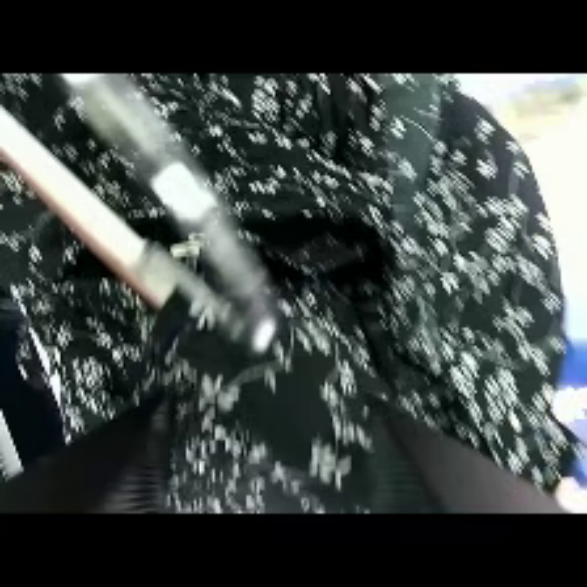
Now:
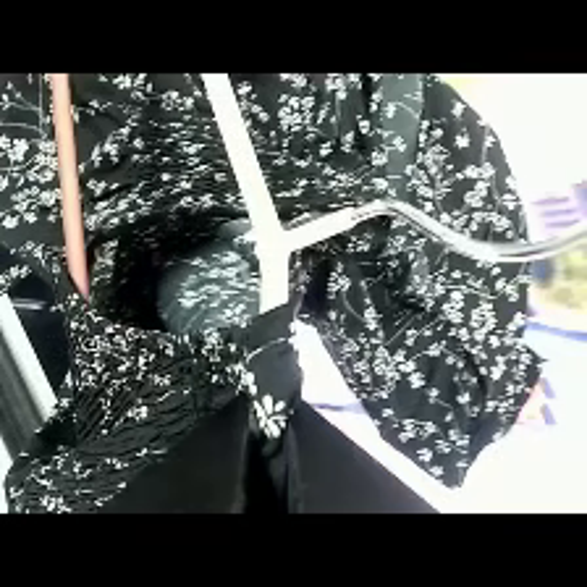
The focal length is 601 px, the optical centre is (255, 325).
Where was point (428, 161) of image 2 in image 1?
[443, 190]
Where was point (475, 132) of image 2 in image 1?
[505, 158]
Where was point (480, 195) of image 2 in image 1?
[505, 235]
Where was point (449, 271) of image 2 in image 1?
[457, 326]
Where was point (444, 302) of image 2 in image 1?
[447, 364]
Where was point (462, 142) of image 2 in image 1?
[487, 170]
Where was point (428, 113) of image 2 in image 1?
[447, 133]
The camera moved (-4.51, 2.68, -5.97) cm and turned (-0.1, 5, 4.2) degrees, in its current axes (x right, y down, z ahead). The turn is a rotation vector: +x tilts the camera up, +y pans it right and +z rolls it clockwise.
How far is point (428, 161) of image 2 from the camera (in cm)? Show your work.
Same point in image 1: (443, 190)
Lens distortion: small
Without the rotation = (443, 190) rotated by (0.1, -5, -4.2) degrees = (377, 181)
Disparity in x = 377 - 428 = -51 px
Pixels from centre = 377 - 255 = 122 px
Depth = (focal length * move right - pixels from centre * move ahead) / disparity = (601 * (-4.51) - 122 * (-5.97)) / (-51) = (-2710.51 - (-728.34)) / (-51) = -1982.17 / (-51) = 38.9 cm
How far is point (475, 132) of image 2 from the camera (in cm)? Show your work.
Same point in image 1: (505, 158)
Lens distortion: small
Without the rotation = (505, 158) rotated by (0.1, -5, -4.2) degrees = (433, 147)
Disparity in x = 433 - 475 = -42 px
Pixels from centre = 433 - 255 = 178 px
Depth = (focal length * move right - pixels from centre * move ahead) / disparity = (601 * (-4.51) - 178 * (-5.97)) / (-42) = (-2710.51 - (-1062.66)) / (-42) = -1647.85 / (-42) = 39.2 cm
